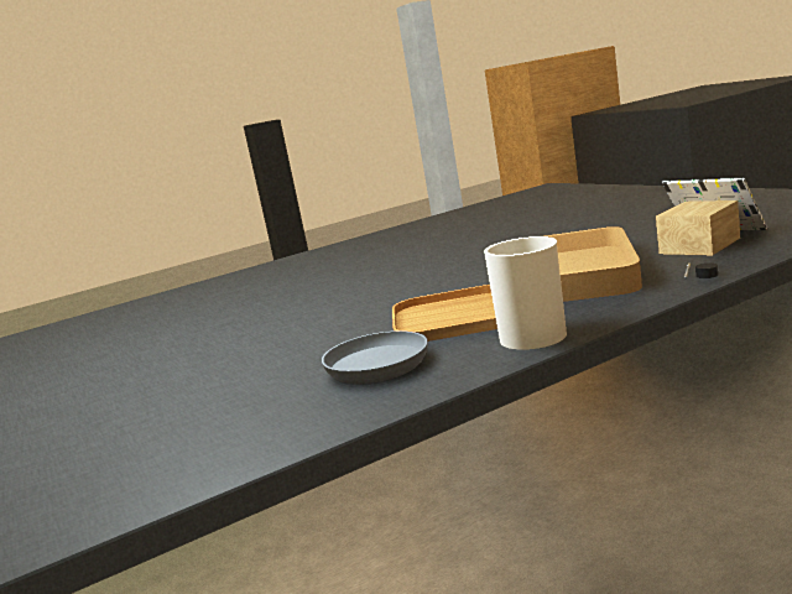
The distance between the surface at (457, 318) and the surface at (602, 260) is 0.257 meters.
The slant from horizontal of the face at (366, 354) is 2°.
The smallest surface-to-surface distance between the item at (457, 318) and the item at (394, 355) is 0.010 meters.
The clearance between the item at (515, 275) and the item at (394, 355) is 0.079 meters.
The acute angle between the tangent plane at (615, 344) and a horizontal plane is 90°.
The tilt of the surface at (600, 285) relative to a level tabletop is 90°.
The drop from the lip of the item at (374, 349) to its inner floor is 0.015 meters.
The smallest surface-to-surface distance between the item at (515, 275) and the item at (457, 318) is 0.018 meters.
